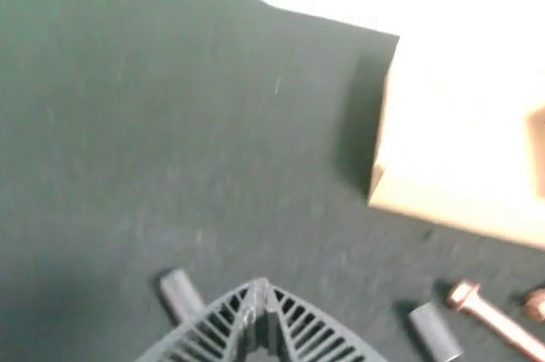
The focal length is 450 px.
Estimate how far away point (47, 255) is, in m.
0.263
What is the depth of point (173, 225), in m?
0.290
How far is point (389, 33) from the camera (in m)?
0.443
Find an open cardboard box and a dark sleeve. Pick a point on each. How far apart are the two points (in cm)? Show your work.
Open cardboard box: at (483, 148), depth ≈ 37.4 cm
Dark sleeve: at (179, 296), depth ≈ 26.3 cm
Difference across the image ≈ 24.7 cm
Depth difference = 37.4 - 26.3 = 11.1 cm
Straight-line distance = sqrt(difference across the image^2 + depth difference^2) = sqrt(24.7^2 + 11.1^2) = 27.1 cm
